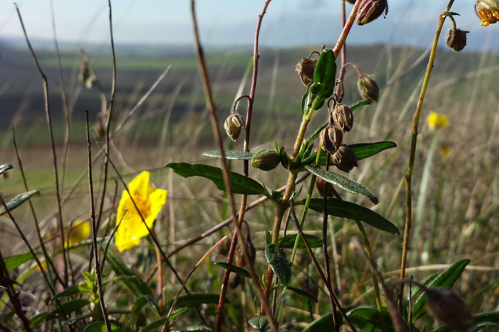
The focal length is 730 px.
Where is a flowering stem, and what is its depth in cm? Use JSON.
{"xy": [413, 145], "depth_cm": 14.8}
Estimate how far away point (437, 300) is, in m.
0.12
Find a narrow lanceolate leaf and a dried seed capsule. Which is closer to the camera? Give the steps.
Narrow lanceolate leaf: at (218, 177), depth: about 15.5 cm
Dried seed capsule: at (449, 308), depth: about 11.5 cm
Comparison: 11.5 < 15.5
Answer: dried seed capsule
